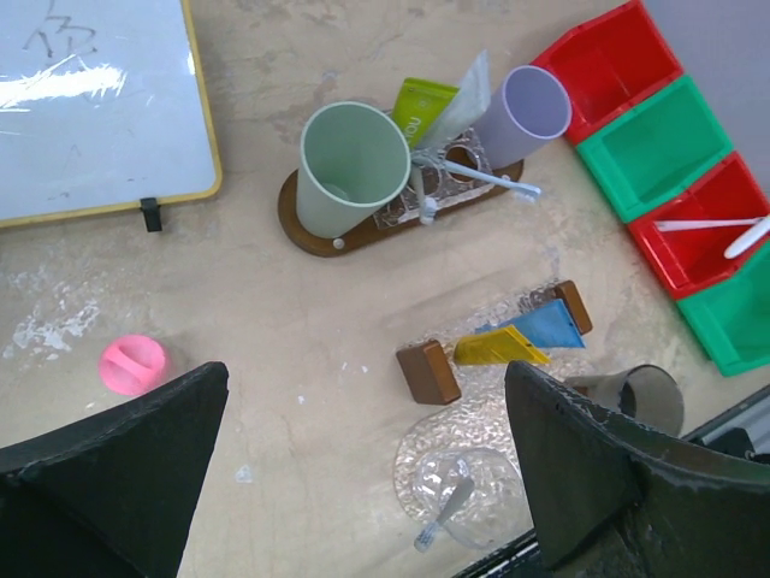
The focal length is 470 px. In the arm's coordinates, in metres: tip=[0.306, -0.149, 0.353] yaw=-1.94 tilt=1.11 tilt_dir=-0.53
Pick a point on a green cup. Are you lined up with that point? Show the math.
Green cup: pixel (354, 151)
Where the gripper would land if lowered straight down: (272, 399)
Offset right in the picture ≈ 0.049 m
Offset up in the picture ≈ 0.214 m
Picture right, in the arm's axes = (cos(yaw), sin(yaw)) = (cos(-1.94), sin(-1.94)) = (-0.361, -0.933)
Picture up, in the arm's axes = (-sin(yaw), cos(yaw)) = (0.933, -0.361)
Move = offset right * picture right + offset up * picture up = 0.049 * (-0.361, -0.933) + 0.214 * (0.933, -0.361) = (0.182, -0.123) m
Goal = tip + move = (0.306, -0.149) + (0.182, -0.123) = (0.488, -0.272) m
Distance to move = sqrt(0.182^2 + (-0.123)^2) = 0.220 m
Lined up (within 0.02 m)? 0.220 >= 0.02, so no
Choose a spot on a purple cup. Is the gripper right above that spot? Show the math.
Purple cup: pixel (527, 113)
Where the gripper would land if lowered straight down: (272, 399)
Offset right in the picture ≈ 0.241 m
Offset up in the picture ≈ 0.300 m
Picture right, in the arm's axes = (cos(yaw), sin(yaw)) = (cos(-1.94), sin(-1.94)) = (-0.361, -0.933)
Picture up, in the arm's axes = (-sin(yaw), cos(yaw)) = (0.933, -0.361)
Move = offset right * picture right + offset up * picture up = 0.241 * (-0.361, -0.933) + 0.300 * (0.933, -0.361) = (0.193, -0.333) m
Goal = tip + move = (0.306, -0.149) + (0.193, -0.333) = (0.499, -0.482) m
Distance to move = sqrt(0.193^2 + (-0.333)^2) = 0.385 m
Lined up (within 0.02 m)? 0.385 >= 0.02, so no
